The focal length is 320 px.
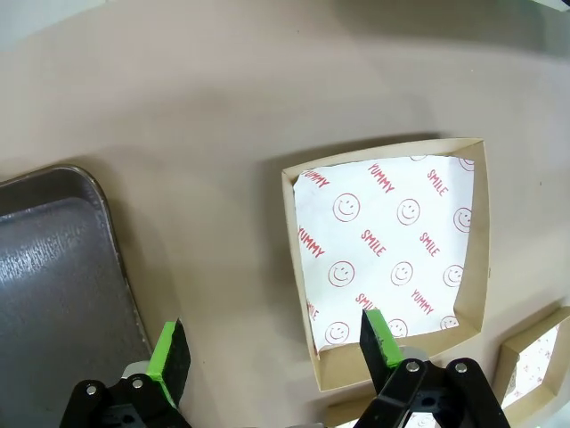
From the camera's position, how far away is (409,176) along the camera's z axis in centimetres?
19.9

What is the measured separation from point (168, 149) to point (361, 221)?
127mm

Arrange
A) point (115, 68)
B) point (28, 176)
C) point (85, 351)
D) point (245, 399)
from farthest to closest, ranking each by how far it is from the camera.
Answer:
point (245, 399) → point (85, 351) → point (115, 68) → point (28, 176)

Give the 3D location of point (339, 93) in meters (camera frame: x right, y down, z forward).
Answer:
(0.037, -0.079, 0.188)

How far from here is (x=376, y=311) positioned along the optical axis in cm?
12.8

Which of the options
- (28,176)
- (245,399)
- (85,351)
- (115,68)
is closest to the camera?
(28,176)

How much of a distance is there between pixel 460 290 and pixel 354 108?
15.3 cm

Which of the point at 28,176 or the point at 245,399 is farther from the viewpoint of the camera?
the point at 245,399

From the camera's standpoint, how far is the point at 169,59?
17.0 centimetres

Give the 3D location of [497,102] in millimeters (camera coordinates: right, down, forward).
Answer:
(173, -93, 204)

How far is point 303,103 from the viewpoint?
0.611 feet

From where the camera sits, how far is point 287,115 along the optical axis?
0.612 ft

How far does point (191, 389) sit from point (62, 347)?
0.338ft

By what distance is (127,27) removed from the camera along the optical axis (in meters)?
0.161

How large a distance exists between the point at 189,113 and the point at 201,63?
0.103ft

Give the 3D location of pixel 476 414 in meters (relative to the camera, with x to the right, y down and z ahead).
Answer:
(0.053, 0.052, 0.064)

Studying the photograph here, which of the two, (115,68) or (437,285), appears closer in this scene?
(115,68)

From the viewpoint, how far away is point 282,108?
185 millimetres

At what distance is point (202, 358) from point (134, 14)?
23.5cm

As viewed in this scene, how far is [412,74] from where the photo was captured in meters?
0.191

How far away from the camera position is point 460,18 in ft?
0.614

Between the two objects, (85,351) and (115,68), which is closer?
(115,68)

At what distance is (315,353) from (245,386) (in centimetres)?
6.2
